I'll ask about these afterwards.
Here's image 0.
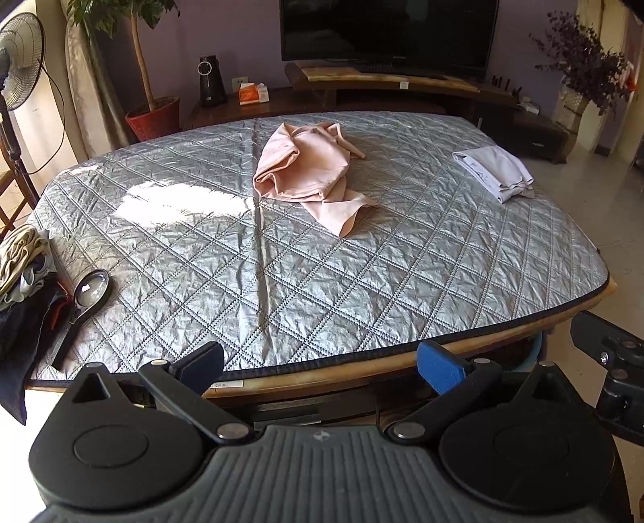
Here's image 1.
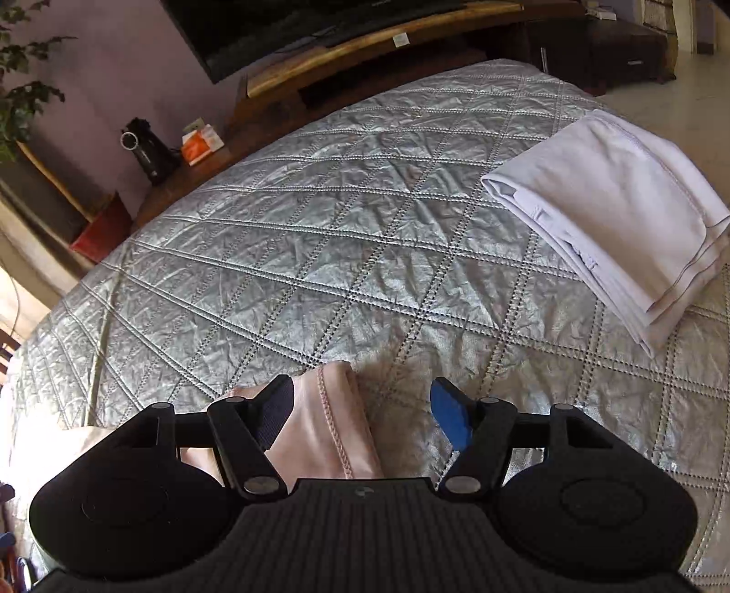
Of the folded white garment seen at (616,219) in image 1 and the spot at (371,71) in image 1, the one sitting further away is the spot at (371,71) in image 1.
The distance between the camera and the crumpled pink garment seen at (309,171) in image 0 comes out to 46 centimetres.
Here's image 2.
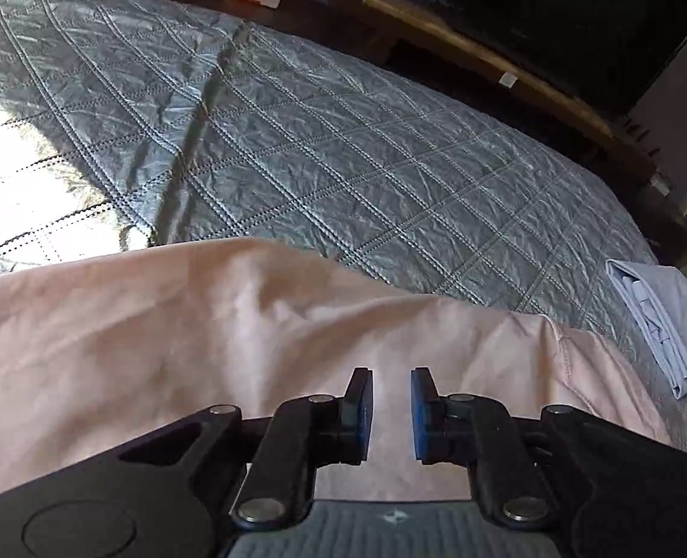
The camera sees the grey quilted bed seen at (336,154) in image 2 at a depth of 34 centimetres.
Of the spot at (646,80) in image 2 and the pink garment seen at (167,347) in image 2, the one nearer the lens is the pink garment seen at (167,347) in image 2.
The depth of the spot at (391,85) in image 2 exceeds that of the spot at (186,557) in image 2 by 43 centimetres.
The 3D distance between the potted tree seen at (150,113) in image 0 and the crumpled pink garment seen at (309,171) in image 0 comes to 92 centimetres.
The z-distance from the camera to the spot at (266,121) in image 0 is 67 centimetres.
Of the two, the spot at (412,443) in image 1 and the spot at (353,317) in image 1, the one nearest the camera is the spot at (412,443) in image 1.
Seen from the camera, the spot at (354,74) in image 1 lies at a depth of 76 centimetres.
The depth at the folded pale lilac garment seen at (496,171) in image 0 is 50 centimetres.
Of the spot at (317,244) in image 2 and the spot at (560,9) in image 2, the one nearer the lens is the spot at (317,244) in image 2.
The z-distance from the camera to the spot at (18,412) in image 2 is 13 centimetres.
